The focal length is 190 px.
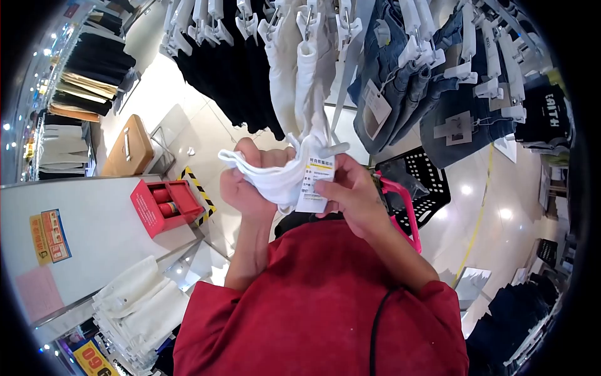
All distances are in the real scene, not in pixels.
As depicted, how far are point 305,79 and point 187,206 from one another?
4.633ft

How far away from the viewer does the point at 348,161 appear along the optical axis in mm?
261

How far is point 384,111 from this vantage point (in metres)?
0.30

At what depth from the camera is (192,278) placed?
5.370 feet

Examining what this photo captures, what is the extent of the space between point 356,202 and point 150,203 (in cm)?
132.8

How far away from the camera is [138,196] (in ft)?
3.46

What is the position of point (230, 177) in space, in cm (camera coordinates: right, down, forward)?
(-6.8, -1.6, 21.2)

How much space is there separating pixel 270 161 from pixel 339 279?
0.20m

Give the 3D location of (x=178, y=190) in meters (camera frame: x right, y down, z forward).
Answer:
(-0.904, -0.017, 1.368)

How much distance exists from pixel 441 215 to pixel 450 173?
0.40 m

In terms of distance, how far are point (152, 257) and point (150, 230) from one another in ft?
0.93

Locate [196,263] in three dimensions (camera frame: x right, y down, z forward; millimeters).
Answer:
(-925, 705, 1641)

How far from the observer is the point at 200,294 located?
0.29 metres

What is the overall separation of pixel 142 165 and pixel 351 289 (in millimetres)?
1687

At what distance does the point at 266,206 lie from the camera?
265 mm

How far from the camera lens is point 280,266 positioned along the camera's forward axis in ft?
1.14

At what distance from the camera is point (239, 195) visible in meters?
0.24

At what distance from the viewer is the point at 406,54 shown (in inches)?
6.54
